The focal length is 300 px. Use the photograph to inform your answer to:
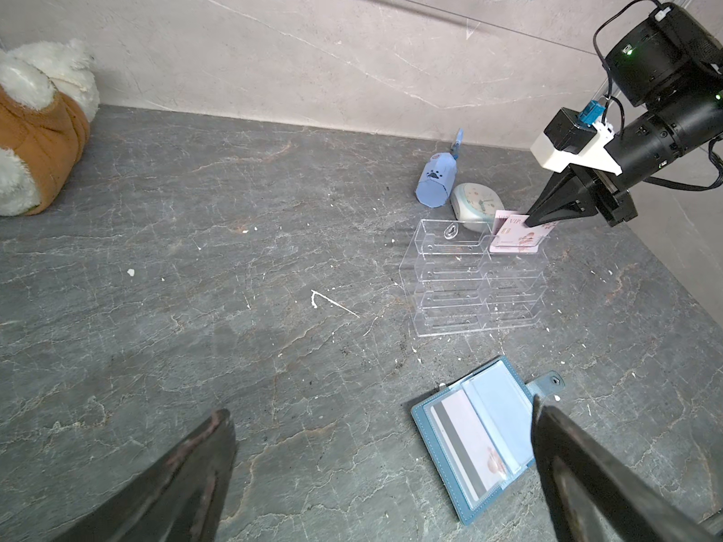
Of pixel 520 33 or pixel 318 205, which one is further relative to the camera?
pixel 520 33

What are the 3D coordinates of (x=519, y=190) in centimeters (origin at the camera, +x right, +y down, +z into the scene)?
(35.9, -17.0, 65.1)

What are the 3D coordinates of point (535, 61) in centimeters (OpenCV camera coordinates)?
(39.3, -44.1, 63.2)

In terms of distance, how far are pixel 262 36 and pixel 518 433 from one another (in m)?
0.667

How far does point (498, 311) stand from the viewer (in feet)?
1.445

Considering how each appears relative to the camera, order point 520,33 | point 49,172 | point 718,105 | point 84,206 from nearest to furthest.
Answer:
point 718,105, point 49,172, point 84,206, point 520,33

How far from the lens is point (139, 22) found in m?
0.477

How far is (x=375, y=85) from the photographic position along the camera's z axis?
0.607 meters

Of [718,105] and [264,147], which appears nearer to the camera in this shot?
[718,105]

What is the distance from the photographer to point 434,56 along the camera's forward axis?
0.585 m

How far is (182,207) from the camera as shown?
434mm

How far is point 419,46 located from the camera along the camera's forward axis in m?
0.567

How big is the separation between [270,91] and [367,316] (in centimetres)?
45.4

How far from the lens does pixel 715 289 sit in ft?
1.872

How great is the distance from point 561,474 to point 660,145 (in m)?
0.355

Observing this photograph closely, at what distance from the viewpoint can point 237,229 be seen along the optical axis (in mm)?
431

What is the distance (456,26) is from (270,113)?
39.6cm

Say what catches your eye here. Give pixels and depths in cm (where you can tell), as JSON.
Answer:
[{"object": "rack", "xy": [451, 290]}, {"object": "pink card", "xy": [517, 235], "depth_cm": 41.0}]
